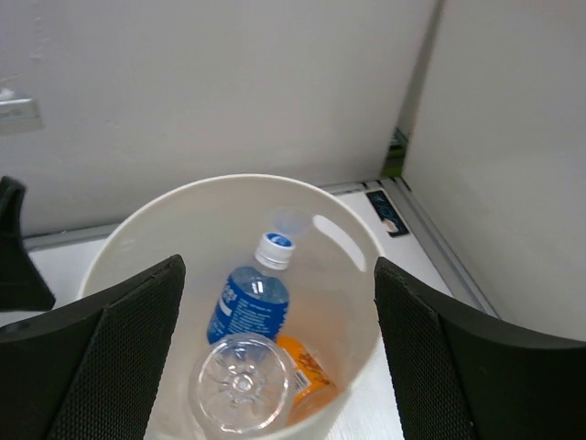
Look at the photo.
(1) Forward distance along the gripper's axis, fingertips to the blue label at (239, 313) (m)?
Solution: 0.053 metres
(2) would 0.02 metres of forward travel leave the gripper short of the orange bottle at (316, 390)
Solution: No
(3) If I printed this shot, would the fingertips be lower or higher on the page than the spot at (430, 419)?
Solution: Higher
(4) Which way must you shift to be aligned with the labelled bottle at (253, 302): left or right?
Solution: Left
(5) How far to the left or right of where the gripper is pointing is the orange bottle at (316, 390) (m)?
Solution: 0.028 metres to the right
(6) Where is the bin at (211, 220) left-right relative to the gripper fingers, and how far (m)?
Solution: 0.064 metres to the left
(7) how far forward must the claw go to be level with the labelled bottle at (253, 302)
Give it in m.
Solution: 0.060 metres
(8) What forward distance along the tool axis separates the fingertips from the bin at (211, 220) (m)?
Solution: 0.112 metres
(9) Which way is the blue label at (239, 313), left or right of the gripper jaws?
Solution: Left
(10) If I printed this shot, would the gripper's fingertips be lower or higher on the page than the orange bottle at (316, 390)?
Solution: Higher
